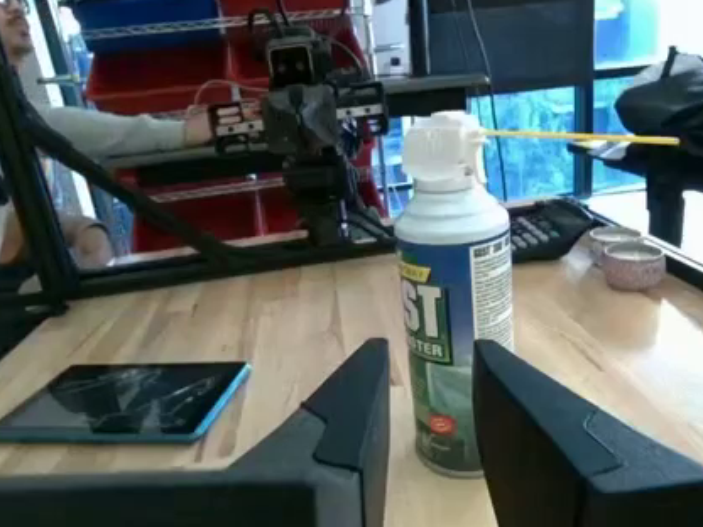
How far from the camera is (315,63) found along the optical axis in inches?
22.97

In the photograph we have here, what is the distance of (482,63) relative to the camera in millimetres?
3391

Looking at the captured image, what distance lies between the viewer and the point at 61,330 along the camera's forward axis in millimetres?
658

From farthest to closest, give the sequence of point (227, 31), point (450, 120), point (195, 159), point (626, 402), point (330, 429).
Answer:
point (227, 31), point (195, 159), point (626, 402), point (450, 120), point (330, 429)

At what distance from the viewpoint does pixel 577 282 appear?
0.589 metres

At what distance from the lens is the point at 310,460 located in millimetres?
62

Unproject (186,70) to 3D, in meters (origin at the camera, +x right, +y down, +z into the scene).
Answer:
(-0.755, -0.892, 2.592)

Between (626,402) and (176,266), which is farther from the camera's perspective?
(176,266)

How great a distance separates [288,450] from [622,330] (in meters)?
0.490

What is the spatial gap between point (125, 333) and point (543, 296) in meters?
0.459

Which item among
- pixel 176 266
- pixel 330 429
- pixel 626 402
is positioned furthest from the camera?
pixel 176 266

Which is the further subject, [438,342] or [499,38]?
[499,38]

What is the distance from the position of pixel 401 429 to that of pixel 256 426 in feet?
0.370

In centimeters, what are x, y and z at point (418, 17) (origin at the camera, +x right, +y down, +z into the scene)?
(19.4, -71.1, 158.0)

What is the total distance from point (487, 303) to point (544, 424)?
238 mm

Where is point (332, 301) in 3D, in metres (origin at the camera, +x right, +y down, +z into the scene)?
(-0.021, 0.043, 0.630)

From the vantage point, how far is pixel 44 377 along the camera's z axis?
55.0cm

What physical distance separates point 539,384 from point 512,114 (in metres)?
3.707

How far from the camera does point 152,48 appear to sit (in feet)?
8.482

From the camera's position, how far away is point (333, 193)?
28.89 inches

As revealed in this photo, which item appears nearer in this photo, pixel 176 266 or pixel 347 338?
pixel 347 338

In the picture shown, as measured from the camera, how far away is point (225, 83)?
99.17 inches

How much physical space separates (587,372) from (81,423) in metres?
0.408
